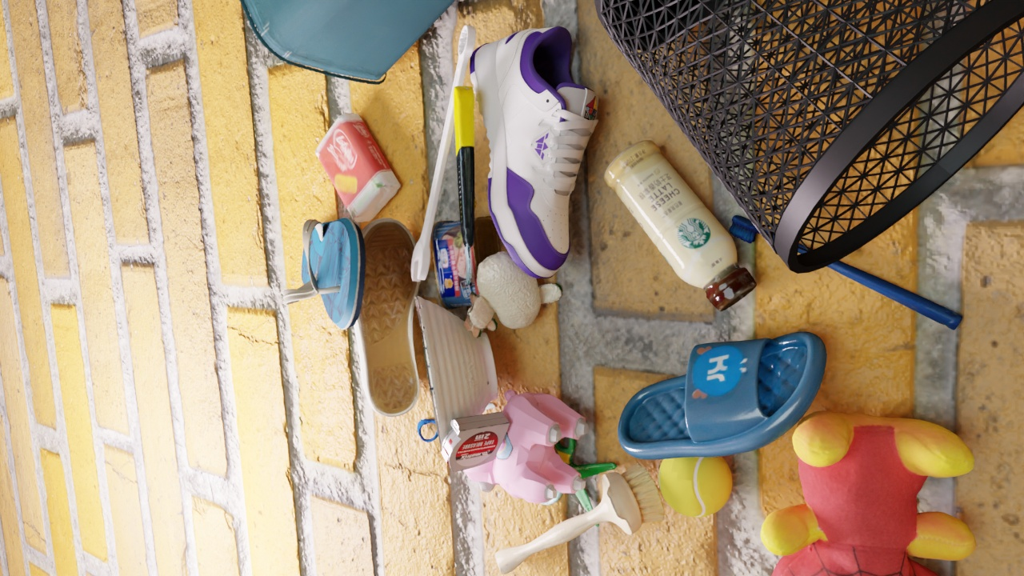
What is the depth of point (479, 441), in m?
0.724
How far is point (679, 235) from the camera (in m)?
0.619
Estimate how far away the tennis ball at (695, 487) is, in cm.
66.7
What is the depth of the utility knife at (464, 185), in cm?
73.3
